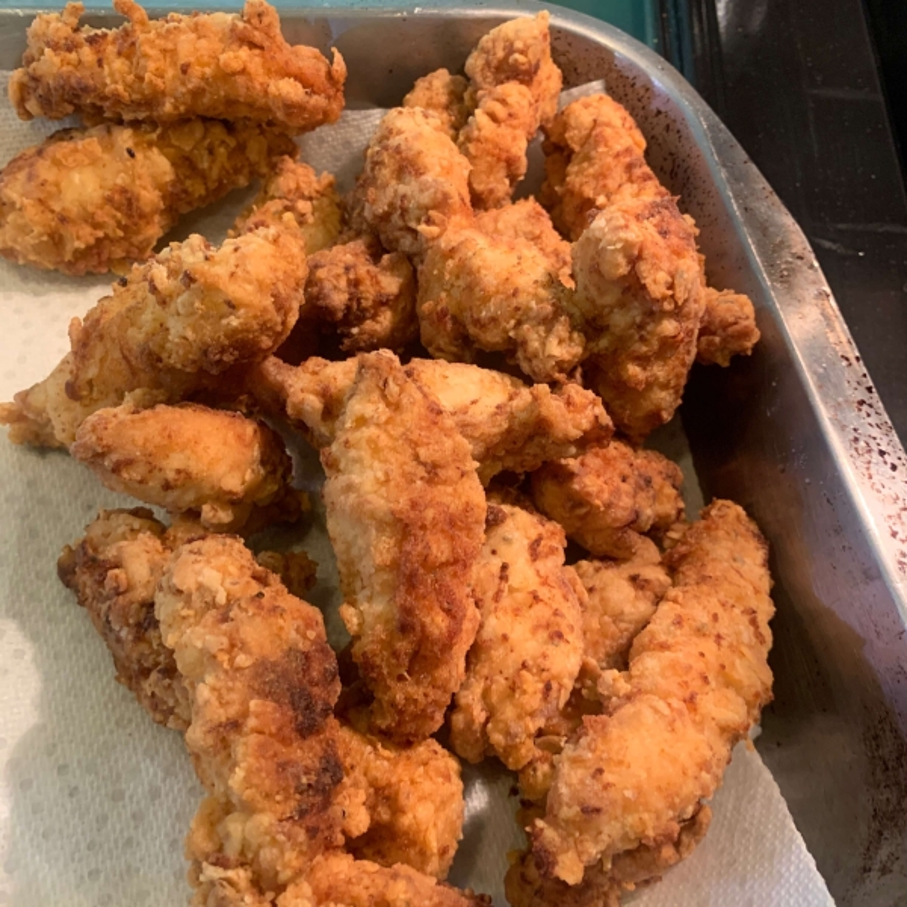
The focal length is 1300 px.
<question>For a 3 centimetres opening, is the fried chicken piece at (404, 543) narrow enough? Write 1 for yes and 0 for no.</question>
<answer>0</answer>
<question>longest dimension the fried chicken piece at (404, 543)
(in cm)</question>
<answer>approx. 11.3 centimetres</answer>
